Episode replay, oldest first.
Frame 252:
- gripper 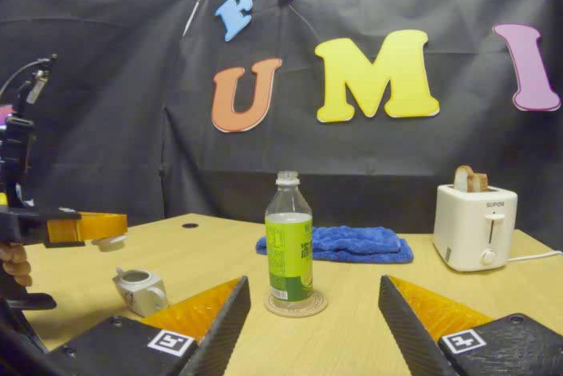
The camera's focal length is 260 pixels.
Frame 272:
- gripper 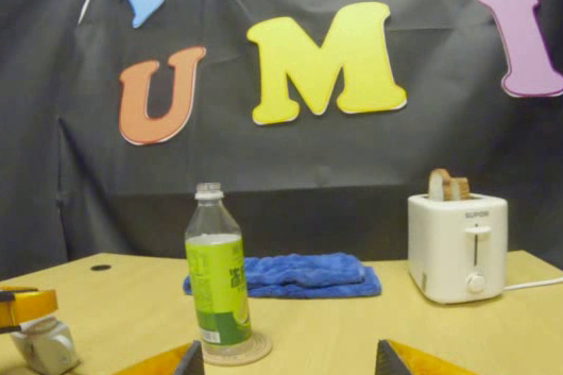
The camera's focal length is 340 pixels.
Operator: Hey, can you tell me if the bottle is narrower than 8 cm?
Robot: yes
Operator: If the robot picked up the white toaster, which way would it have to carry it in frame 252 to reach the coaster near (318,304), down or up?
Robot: down
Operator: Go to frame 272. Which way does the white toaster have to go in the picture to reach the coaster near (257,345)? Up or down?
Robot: down
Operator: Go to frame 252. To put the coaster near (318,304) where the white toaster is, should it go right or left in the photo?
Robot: right
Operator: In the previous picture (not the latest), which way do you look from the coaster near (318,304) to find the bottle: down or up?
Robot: up
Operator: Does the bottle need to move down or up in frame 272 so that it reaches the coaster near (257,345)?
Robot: down
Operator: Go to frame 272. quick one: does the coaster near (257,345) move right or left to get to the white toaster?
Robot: right
